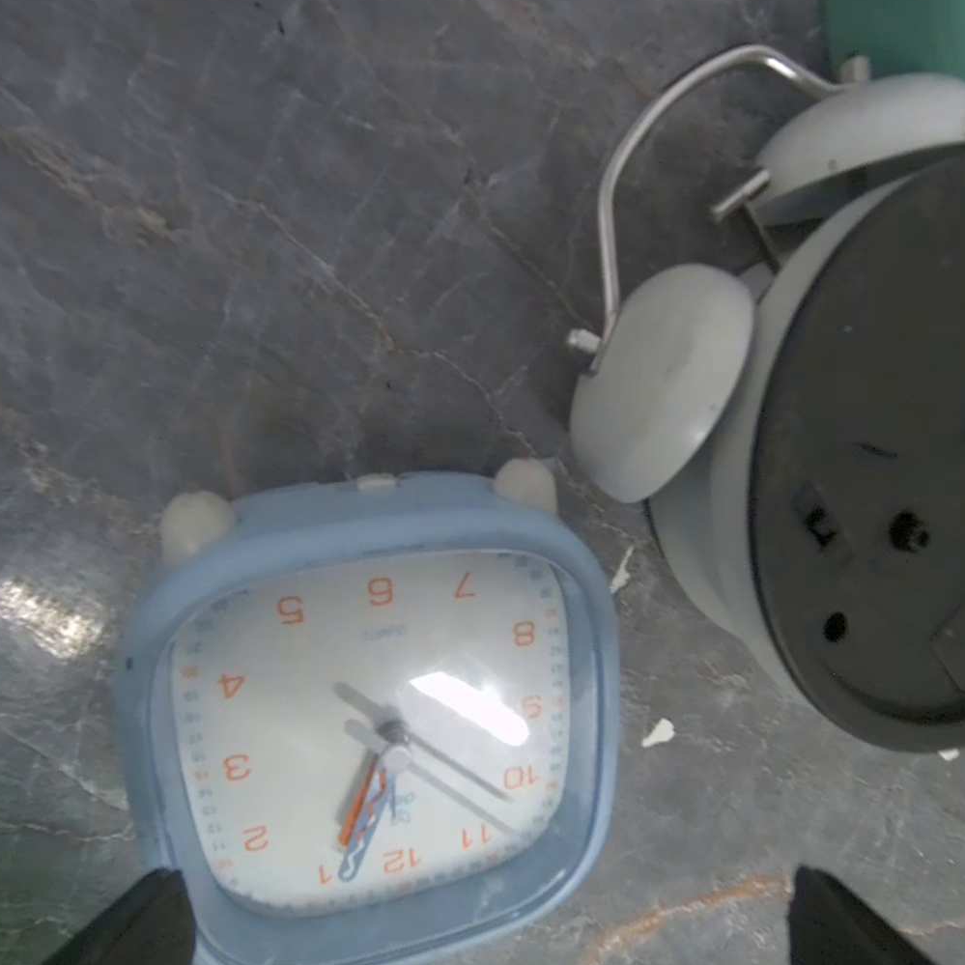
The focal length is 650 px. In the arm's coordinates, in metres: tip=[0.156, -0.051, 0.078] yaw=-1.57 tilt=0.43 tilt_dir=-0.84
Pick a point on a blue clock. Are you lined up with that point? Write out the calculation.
Blue clock: pixel (371, 734)
Where the gripper would land: (435, 768)
Gap right in the image ≈ -0.013 m
Gap up in the image ≈ 0.009 m
Image right, in the arm's axes = (cos(yaw), sin(yaw)) = (cos(-1.57), sin(-1.57)) = (0.001, -1.000)
Image up, in the arm's axes = (-sin(yaw), cos(yaw)) = (1.000, 0.001)
Move = gap right × image right + gap up × image up = -0.013 × (0.001, -1.000) + 0.009 × (1.000, 0.001) = (0.009, 0.013) m
Target = tip + move = (0.156, -0.051) + (0.009, 0.013) = (0.165, -0.038) m
Length of the move = √(0.009² + 0.013²) = 0.016 m
Lined up (within 0.02 m)? 0.016 < 0.02, so yes
